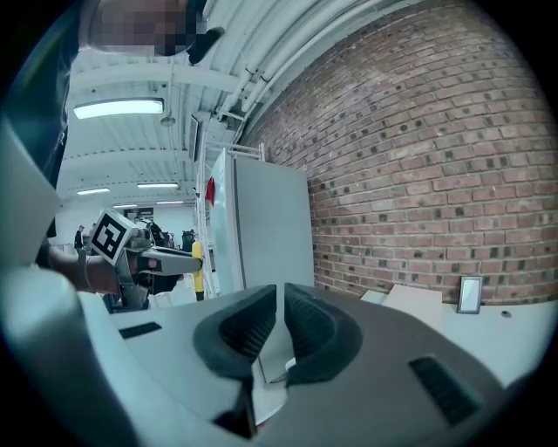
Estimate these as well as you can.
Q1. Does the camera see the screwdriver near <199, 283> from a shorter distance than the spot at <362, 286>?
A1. yes

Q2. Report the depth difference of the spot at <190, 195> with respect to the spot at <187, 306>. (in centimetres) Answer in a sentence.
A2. The gap is 419.0 centimetres.

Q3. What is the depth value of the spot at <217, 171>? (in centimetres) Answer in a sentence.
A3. The camera is 61.5 centimetres from the spot at <217, 171>.

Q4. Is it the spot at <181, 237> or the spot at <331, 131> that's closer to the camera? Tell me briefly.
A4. The spot at <331, 131>, I think.

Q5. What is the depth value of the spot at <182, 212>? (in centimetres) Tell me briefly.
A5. About 439.1 centimetres from the camera.

